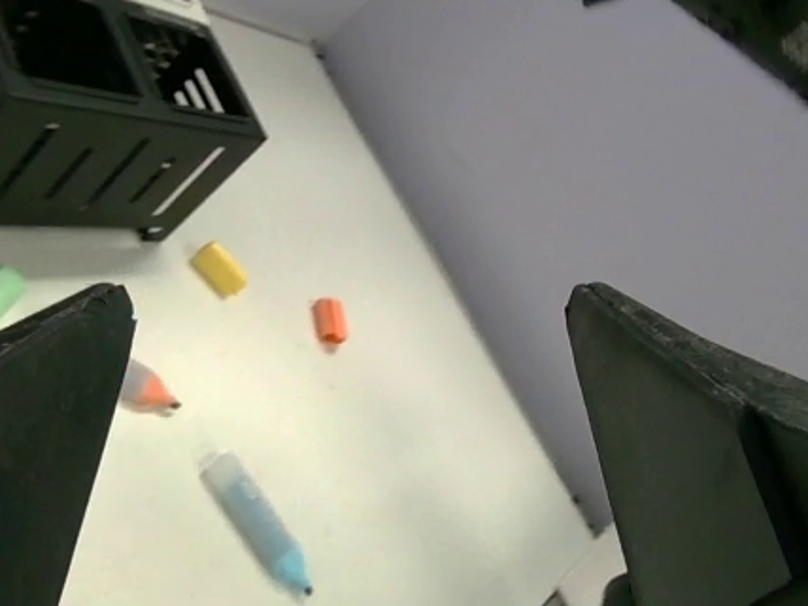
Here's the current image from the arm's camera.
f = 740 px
To set a cup down right next to the orange-tipped marker at (142,393), which side of the image should it go on, left or right? Format: JSON
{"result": "left"}
If you ran np.fliplr on the photo, which side would the yellow marker at (214,261) appear on, left or right? Format: JSON
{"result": "right"}
